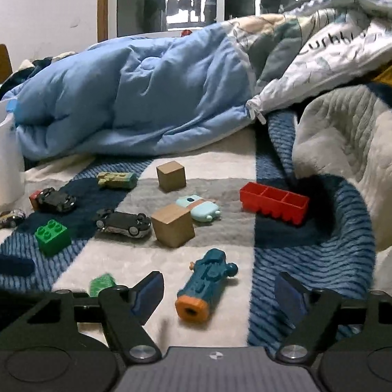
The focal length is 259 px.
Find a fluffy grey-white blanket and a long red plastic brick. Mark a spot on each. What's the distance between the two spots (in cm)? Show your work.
Fluffy grey-white blanket: at (379, 177), depth: about 17.9 cm
Long red plastic brick: at (273, 205), depth: about 26.3 cm
Offset in the image plane: about 7.6 cm
Depth offset = 26.3 - 17.9 = 8.4 cm
Total distance = sqrt(offset in the image plane^2 + depth offset^2) = sqrt(7.6^2 + 8.4^2) = 11.3 cm
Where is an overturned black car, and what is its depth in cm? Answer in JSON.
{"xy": [123, 224], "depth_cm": 25.4}
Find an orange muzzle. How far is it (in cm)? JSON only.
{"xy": [193, 309], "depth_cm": 16.6}
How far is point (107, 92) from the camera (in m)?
0.38
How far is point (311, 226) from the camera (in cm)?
24.5
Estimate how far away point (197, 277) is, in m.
0.18
